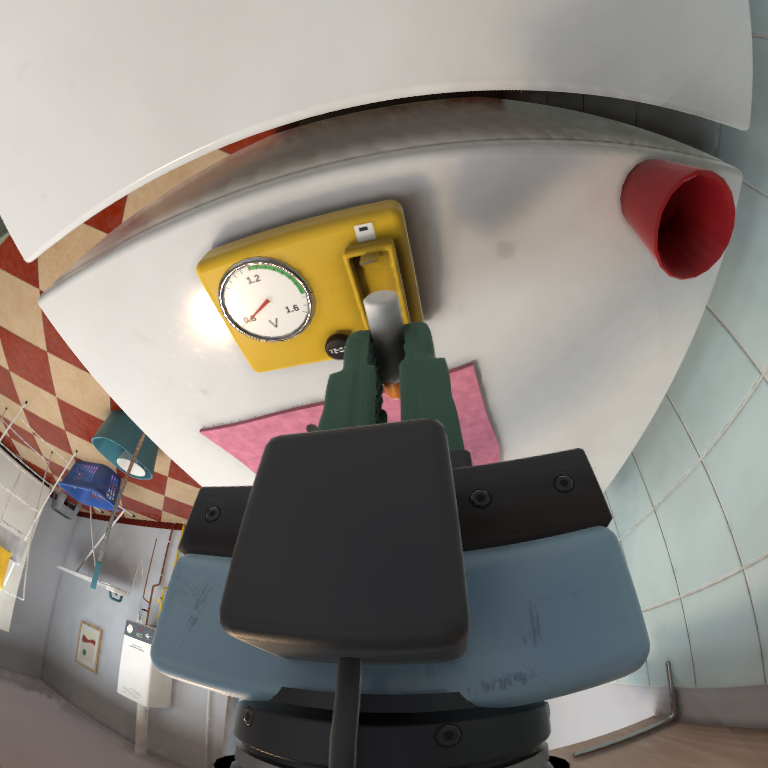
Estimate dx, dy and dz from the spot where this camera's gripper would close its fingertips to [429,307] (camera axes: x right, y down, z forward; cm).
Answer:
(2.5, -3.5, 6.5)

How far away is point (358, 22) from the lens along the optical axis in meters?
0.100

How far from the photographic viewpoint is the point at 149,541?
9.357 ft

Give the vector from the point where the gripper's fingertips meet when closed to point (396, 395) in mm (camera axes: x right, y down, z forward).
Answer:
(2, 19, 3)

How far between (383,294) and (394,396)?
0.155 ft

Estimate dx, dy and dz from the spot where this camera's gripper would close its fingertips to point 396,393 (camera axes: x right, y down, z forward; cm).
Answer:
(0.2, 1.8, 0.2)

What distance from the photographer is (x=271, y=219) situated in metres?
0.176

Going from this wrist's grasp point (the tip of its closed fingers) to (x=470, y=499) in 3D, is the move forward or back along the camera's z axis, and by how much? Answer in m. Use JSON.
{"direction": "back", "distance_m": 0.091}

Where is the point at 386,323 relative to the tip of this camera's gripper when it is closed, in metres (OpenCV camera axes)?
(-0.003, -0.010, -0.019)

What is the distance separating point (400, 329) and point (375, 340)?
1.1 cm

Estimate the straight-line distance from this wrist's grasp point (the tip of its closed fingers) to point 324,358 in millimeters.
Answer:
77

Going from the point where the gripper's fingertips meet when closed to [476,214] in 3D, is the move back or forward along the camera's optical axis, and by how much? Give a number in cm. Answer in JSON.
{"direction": "forward", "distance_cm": 1.9}

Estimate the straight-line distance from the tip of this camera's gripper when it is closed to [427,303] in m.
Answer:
0.077

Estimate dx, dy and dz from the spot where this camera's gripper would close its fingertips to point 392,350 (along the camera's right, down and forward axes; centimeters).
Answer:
(0.0, 0.0, -1.2)

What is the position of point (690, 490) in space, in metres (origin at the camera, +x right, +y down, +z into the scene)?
(0.399, 0.139, 0.324)

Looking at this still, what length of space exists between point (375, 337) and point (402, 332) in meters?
0.011

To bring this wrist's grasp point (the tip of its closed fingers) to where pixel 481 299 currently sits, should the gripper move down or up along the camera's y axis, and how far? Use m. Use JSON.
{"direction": "up", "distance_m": 0.041}

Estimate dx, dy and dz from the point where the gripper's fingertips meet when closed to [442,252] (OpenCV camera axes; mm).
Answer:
(30, -63, 37)

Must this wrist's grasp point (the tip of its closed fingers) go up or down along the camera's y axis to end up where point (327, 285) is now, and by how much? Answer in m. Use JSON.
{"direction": "up", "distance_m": 0.039}

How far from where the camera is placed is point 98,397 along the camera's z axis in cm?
156.9
